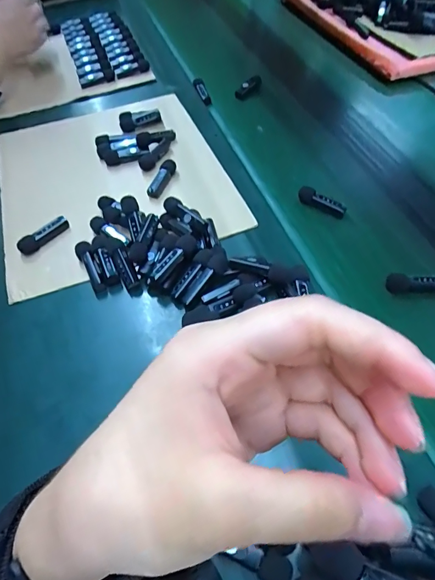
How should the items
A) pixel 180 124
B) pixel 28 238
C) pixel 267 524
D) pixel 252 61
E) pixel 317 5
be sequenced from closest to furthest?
pixel 267 524
pixel 28 238
pixel 180 124
pixel 317 5
pixel 252 61

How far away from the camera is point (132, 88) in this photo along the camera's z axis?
0.698 meters

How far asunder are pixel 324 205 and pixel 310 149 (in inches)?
4.96

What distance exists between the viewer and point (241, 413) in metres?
0.127

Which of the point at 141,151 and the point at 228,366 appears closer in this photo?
the point at 228,366

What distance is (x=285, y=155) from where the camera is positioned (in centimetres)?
56.1

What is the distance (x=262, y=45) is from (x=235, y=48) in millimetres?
90

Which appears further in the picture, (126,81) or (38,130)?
(126,81)

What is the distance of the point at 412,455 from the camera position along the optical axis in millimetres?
297

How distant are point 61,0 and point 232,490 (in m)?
1.248

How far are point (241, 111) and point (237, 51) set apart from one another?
74.5 centimetres

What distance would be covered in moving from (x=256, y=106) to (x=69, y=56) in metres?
0.408

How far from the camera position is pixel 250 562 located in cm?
25.4

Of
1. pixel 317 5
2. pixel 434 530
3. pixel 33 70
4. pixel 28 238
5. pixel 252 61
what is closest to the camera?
pixel 434 530

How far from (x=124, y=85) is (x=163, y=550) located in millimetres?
767

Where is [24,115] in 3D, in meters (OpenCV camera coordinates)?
(-0.333, -0.302, 0.654)

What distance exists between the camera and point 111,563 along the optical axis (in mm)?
101

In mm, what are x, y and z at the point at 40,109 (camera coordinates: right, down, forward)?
(-315, -322, 674)

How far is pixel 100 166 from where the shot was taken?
555 mm

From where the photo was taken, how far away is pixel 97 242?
0.432m

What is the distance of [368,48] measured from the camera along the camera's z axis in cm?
74.9

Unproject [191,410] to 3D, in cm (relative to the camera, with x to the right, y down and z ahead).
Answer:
(-0.7, 3.3, 10.4)

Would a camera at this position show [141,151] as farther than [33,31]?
No
